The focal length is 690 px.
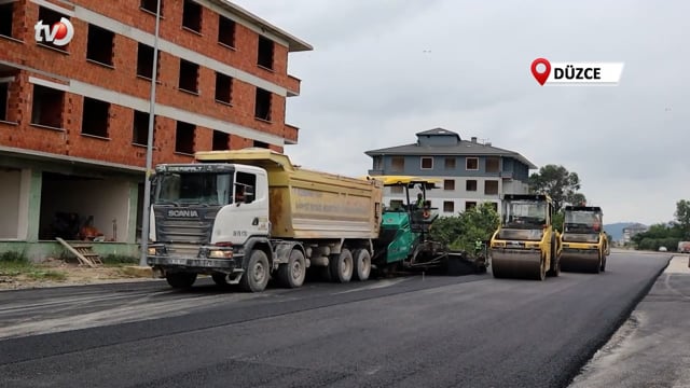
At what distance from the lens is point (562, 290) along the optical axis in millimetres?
18047

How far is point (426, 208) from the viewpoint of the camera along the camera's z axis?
22172 millimetres

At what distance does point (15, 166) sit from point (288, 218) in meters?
11.9

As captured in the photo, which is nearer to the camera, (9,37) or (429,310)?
(429,310)

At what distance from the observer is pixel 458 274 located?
23109mm

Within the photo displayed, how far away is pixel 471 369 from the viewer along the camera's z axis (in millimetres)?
7613

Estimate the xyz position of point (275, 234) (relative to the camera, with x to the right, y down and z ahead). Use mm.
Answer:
(-1674, 973, 16516)

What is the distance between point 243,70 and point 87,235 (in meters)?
11.6

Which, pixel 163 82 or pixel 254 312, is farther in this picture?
pixel 163 82

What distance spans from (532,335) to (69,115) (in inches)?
776

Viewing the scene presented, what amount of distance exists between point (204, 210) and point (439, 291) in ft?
19.6

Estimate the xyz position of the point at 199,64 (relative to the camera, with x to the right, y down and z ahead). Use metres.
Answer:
(-6.52, -5.84, 30.84)

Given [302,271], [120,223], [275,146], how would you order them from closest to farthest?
[302,271]
[120,223]
[275,146]

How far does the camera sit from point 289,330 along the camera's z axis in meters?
9.91

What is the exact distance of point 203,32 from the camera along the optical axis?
3092 centimetres

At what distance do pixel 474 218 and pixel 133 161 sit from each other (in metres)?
26.0

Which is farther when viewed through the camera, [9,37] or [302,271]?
[9,37]

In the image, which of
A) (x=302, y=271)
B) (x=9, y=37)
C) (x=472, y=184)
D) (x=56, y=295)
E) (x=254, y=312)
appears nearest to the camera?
(x=254, y=312)

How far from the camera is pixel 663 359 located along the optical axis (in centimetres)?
880

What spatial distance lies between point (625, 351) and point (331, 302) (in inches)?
231

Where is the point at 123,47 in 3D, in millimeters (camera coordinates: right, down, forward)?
(-8671, -5718, 26859)

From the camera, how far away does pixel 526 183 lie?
79000mm

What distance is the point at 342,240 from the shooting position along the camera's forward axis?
18844 mm
